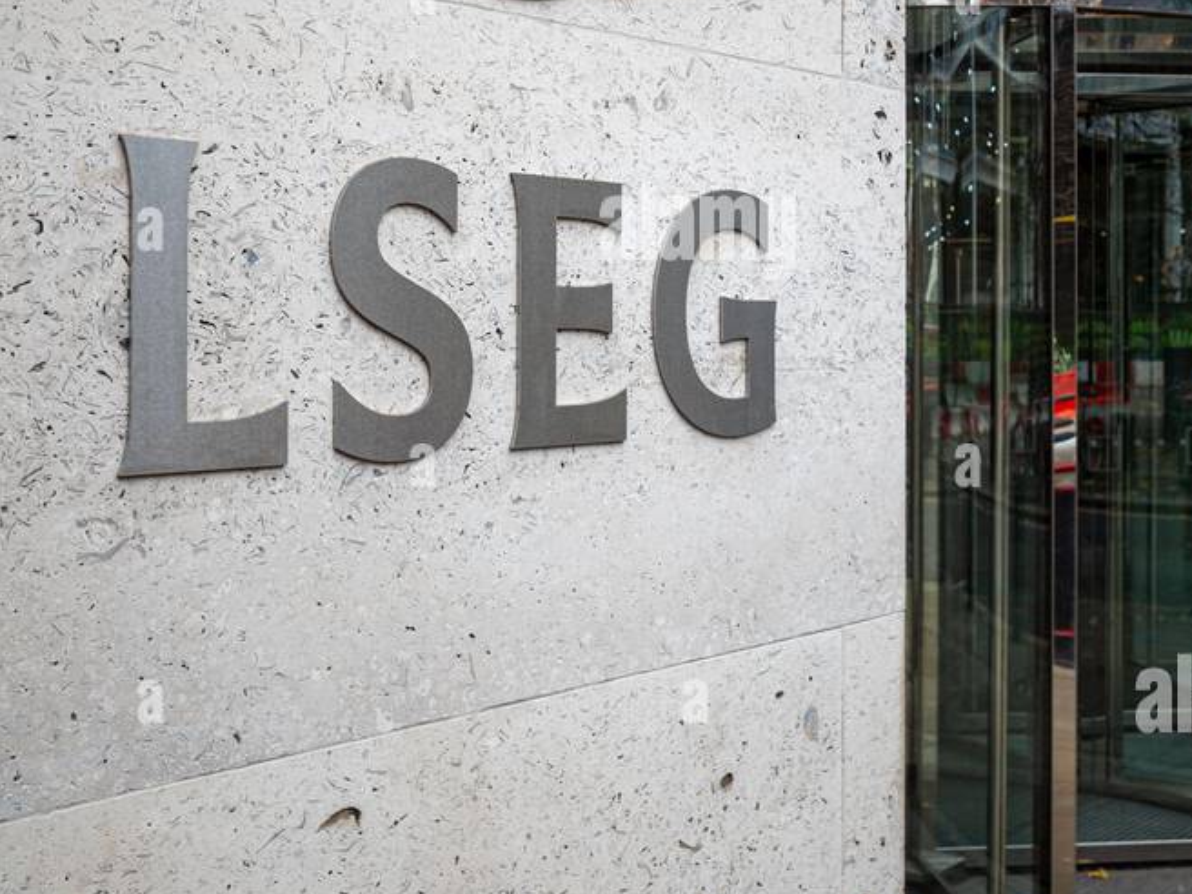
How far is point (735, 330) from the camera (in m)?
2.412
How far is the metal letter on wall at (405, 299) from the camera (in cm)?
194.4
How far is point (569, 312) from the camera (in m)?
2.141
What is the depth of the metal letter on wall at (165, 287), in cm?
170.7
